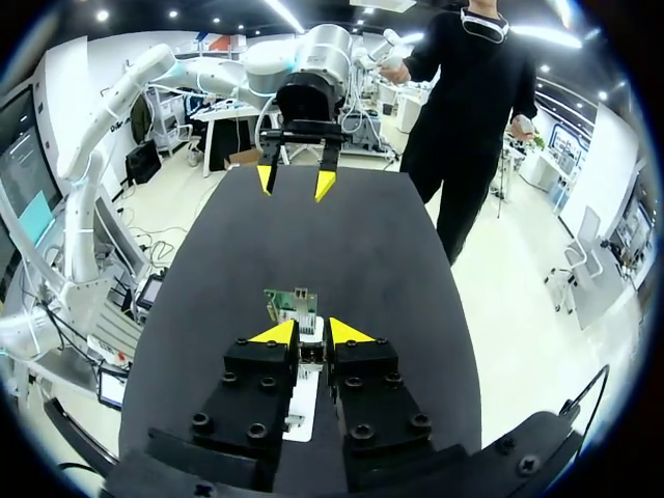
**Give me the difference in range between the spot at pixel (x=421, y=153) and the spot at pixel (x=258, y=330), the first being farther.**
44.6 centimeters

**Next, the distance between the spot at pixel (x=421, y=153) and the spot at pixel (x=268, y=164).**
78.6 centimeters

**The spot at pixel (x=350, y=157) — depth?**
246.2 centimeters

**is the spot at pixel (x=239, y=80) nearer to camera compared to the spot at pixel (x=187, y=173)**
yes

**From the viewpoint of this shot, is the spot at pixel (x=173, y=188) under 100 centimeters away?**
no

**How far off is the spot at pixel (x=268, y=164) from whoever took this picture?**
27.2 centimeters

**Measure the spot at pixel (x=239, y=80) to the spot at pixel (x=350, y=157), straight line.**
225.1 centimeters

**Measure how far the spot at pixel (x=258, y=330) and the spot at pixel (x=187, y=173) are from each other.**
271.1 centimeters

